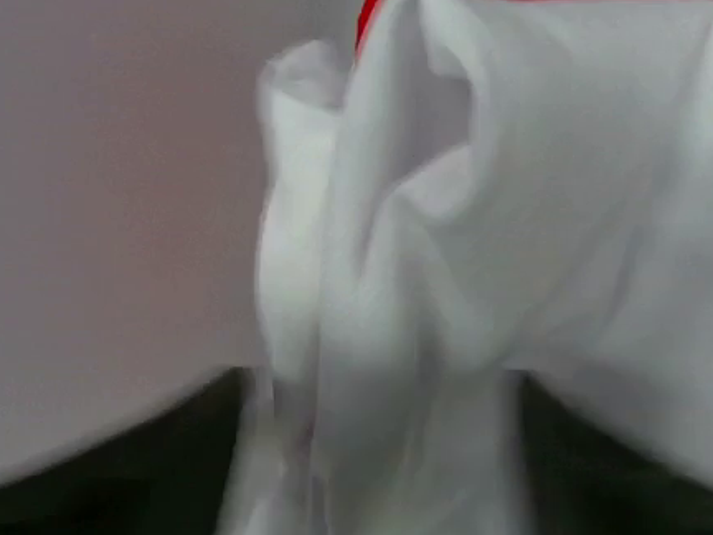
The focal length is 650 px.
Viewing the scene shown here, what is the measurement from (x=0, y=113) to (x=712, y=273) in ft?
0.745

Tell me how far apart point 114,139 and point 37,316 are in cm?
7.5

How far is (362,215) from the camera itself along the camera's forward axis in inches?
5.81

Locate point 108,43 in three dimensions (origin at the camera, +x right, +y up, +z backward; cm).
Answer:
(-9.0, 8.1, -24.8)

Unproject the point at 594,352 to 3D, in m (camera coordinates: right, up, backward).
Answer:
(0.066, -0.023, -0.174)

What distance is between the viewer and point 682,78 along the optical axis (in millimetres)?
172

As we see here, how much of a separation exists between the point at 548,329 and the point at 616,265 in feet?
0.085

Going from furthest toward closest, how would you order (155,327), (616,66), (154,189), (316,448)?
(155,327), (154,189), (616,66), (316,448)

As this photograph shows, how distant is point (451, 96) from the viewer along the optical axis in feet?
0.509

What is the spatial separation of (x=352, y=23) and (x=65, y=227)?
17.9 centimetres

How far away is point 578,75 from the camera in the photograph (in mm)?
163

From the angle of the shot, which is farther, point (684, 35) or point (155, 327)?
point (155, 327)

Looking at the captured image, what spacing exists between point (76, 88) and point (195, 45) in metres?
0.055

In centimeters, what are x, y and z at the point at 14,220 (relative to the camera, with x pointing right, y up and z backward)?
(-12.1, 1.6, -23.9)

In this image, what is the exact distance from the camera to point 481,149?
148 mm

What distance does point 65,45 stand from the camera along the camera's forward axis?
0.235 m

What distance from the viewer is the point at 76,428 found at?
287 mm

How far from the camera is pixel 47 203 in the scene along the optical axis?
24.7 centimetres

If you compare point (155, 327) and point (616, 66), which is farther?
point (155, 327)

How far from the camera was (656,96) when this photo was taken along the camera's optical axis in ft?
0.560

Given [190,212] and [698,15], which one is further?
[190,212]

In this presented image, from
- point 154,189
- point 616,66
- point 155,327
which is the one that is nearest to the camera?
point 616,66

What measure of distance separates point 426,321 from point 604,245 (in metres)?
0.058
